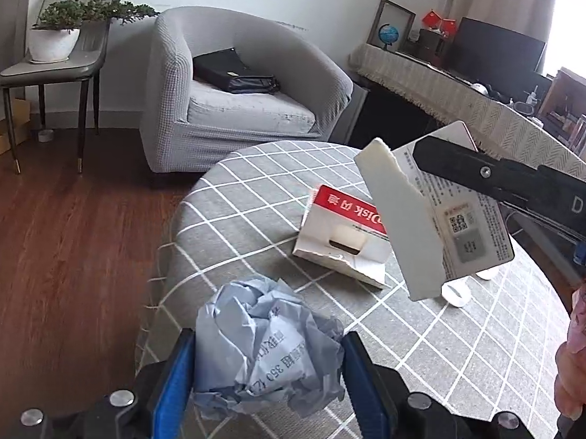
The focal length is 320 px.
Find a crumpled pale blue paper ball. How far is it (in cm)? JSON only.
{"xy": [265, 354], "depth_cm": 9.7}
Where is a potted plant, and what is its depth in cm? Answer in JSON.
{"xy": [60, 43], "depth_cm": 83.0}
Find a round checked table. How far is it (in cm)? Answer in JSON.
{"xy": [403, 354], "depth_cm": 19.1}
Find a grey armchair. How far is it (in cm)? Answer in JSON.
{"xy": [240, 96], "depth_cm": 103.9}
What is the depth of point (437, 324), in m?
0.22
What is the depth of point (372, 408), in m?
0.08
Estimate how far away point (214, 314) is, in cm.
10.8
